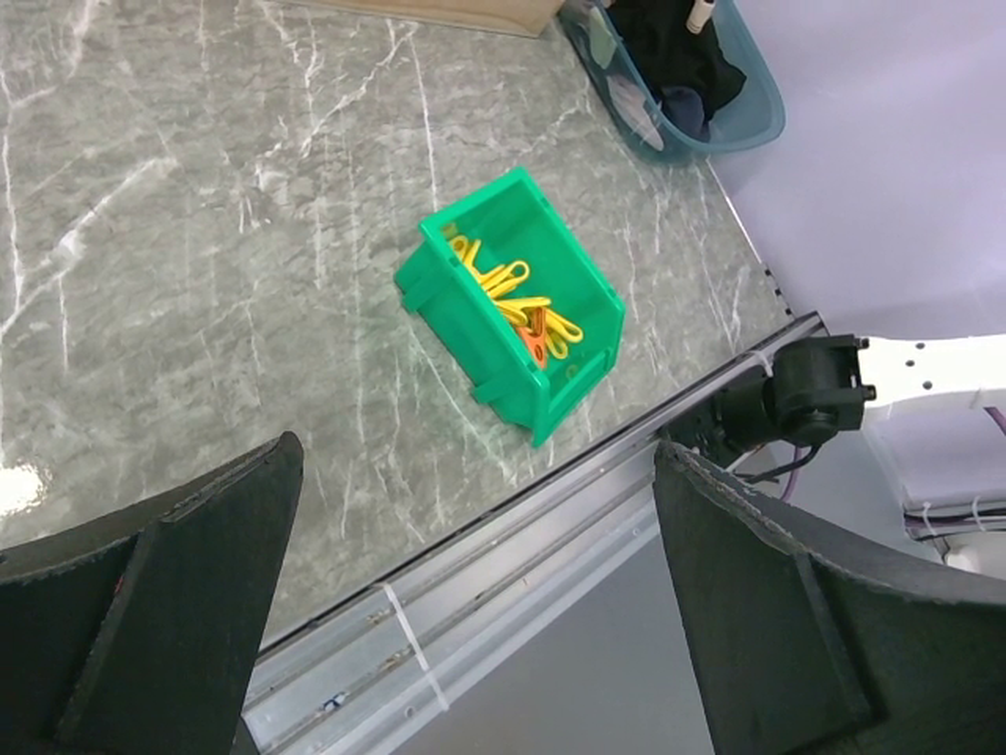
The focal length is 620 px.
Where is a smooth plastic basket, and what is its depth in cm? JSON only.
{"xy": [514, 224], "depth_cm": 50.3}
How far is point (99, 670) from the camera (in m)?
0.076
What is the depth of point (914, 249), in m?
0.721
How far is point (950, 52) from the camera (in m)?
0.642
